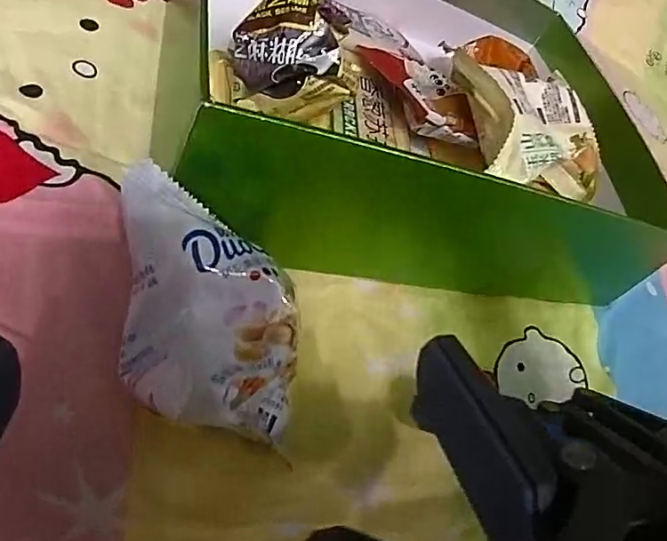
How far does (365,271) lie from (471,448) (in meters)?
0.127

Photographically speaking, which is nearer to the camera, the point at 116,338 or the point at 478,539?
the point at 116,338

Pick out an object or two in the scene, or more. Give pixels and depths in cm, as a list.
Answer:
- green box (412, 227): 19.1 cm
- white snack bag (207, 316): 13.3 cm

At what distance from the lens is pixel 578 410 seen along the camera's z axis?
0.179m

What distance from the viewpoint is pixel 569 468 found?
0.262 feet

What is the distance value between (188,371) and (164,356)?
11 millimetres

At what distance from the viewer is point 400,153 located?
0.153m

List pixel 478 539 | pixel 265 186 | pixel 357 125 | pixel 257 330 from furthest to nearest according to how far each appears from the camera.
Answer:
pixel 357 125, pixel 478 539, pixel 265 186, pixel 257 330

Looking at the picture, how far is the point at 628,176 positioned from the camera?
0.962 feet

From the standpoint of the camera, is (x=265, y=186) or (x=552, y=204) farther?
(x=552, y=204)

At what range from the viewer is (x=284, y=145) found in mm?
142

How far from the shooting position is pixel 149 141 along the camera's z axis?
0.196 meters

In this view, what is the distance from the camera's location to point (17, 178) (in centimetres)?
15.4

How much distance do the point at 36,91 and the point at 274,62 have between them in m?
0.093

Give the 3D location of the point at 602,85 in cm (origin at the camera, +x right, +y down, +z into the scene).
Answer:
(18.0, -11.0, 31.0)

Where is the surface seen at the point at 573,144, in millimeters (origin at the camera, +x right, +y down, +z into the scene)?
(118, -56, 241)

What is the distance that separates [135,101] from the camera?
200 millimetres

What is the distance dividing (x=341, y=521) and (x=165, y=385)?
0.083m
